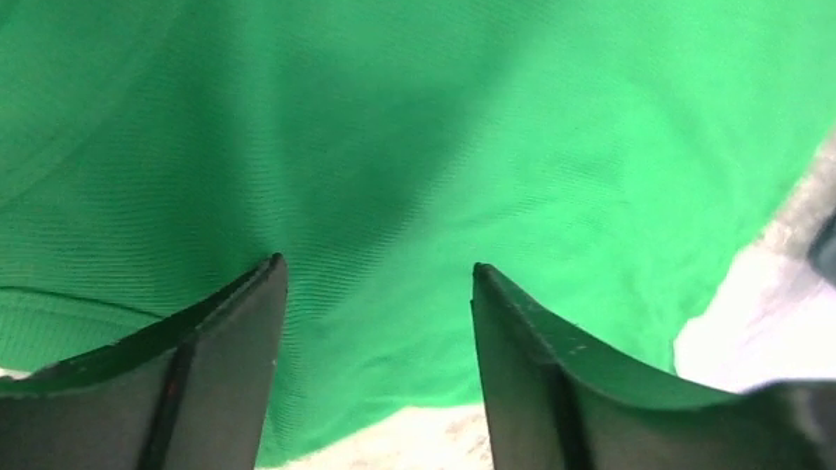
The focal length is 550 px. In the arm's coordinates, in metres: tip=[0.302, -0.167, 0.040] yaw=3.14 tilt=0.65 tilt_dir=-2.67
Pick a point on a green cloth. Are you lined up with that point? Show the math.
Green cloth: at (393, 77)
Going straight down, the gripper lands at: (336, 228)
Gap right in the picture ≈ 0.021 m
Gap up in the picture ≈ 0.042 m
Picture right, in the arm's axes = (cos(yaw), sin(yaw)) = (cos(3.14), sin(3.14)) = (-1.000, 0.002)
Picture up, in the arm's axes = (-sin(yaw), cos(yaw)) = (-0.002, -1.000)
Move = gap right * picture right + gap up * picture up = 0.021 * (-1.000, 0.002) + 0.042 * (-0.002, -1.000) = (-0.021, -0.042) m
New position = tip + move = (0.302, -0.167) + (-0.021, -0.042) = (0.281, -0.209) m
Length of the move = sqrt((-0.021)^2 + (-0.042)^2) = 0.047 m
Lined up (within 0.02 m)? 0.047 >= 0.02, so no
